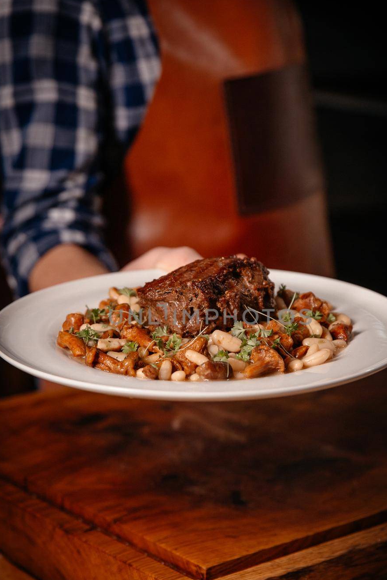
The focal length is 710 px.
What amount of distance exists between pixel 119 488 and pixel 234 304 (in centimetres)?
23

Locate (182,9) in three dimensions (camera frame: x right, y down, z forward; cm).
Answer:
(-1, -37, 96)

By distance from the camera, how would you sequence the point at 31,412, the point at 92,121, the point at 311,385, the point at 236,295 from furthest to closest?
the point at 92,121 > the point at 31,412 > the point at 236,295 > the point at 311,385

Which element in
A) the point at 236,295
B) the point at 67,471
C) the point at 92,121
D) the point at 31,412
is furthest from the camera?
the point at 92,121

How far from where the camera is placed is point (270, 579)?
1.88ft

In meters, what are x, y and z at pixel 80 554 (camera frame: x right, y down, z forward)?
(-0.10, 0.24, 0.64)

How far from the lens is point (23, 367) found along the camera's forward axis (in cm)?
52

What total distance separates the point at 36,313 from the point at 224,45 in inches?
20.0

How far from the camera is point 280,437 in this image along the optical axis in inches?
31.8

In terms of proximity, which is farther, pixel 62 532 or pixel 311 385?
pixel 62 532

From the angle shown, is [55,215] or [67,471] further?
[55,215]

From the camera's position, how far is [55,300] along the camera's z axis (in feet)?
2.20

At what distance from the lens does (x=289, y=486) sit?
2.27ft

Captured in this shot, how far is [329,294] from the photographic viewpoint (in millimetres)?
698

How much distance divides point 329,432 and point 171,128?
1.42 feet

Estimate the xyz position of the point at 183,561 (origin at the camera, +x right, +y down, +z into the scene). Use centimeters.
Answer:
(-1, 23, 58)

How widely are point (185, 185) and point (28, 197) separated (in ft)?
0.82

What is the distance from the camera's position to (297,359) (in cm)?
57

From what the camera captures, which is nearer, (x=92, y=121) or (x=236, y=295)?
(x=236, y=295)

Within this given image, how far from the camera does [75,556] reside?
645 mm

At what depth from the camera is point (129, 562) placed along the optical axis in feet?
1.95

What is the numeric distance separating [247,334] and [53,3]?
69 cm

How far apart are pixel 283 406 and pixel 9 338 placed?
426 millimetres
